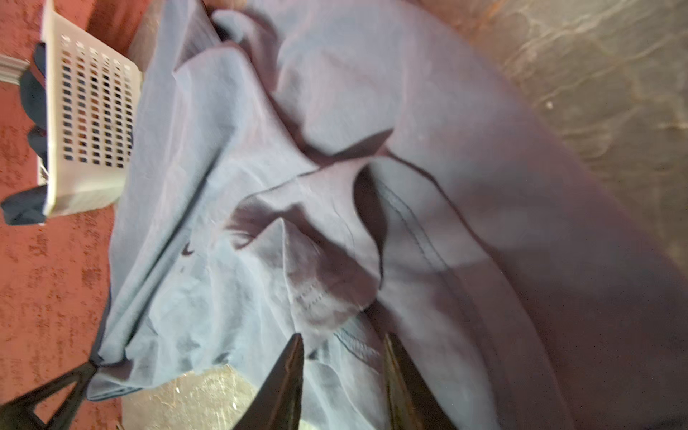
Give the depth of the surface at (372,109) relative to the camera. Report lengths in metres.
0.11
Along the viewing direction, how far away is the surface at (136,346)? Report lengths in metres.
0.27
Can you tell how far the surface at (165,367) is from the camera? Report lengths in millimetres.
248
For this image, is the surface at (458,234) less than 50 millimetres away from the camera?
No
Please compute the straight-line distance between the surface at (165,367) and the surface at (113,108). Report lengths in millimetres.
364
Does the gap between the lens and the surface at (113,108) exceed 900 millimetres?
No
